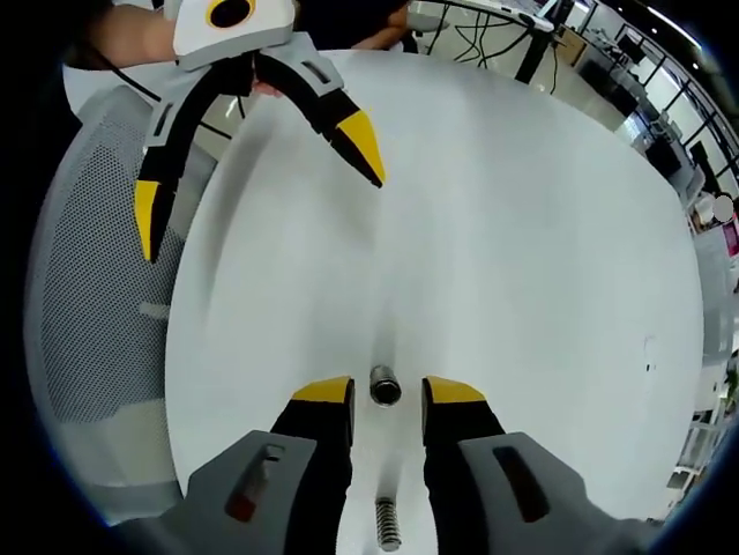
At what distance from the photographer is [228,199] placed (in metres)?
0.197

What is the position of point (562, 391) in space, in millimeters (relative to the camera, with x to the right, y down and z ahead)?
(169, 109, 160)

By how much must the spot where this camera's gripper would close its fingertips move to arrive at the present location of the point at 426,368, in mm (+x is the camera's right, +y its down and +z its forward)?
(30, 7, 40)

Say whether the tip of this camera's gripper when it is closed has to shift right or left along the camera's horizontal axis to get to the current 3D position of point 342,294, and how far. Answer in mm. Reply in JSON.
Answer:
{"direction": "left", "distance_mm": 32}

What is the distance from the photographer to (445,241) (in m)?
0.193

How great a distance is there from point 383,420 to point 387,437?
0.015 m

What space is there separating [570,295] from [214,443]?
1.170 feet

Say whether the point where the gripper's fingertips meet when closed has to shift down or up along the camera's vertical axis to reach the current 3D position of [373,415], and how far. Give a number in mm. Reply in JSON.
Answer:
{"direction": "down", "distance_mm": 40}

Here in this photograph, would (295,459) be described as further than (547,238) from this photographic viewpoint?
No

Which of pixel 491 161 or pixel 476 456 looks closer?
pixel 476 456

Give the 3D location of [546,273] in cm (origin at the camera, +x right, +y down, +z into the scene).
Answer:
(15.5, 0.0, 19.0)

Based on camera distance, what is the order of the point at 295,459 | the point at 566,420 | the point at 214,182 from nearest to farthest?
the point at 295,459 < the point at 566,420 < the point at 214,182

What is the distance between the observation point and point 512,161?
0.225 m

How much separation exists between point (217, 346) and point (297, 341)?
7.2 centimetres

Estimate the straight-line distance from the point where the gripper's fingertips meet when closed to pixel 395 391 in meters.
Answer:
0.011

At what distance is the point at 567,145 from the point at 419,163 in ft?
0.868

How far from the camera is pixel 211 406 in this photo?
0.478 ft

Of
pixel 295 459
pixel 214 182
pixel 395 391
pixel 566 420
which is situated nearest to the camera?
pixel 295 459

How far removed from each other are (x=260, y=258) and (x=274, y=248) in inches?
0.57

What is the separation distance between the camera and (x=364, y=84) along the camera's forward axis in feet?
0.826

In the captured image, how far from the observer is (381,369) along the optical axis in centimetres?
15.4

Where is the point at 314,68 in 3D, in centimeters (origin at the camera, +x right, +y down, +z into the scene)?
(-4.2, -13.2, 11.3)

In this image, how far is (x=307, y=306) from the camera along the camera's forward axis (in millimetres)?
174

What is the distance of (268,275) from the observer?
179mm

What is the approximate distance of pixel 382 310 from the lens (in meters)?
0.176

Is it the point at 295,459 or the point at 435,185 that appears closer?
the point at 295,459

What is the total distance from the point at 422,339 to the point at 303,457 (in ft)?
0.430
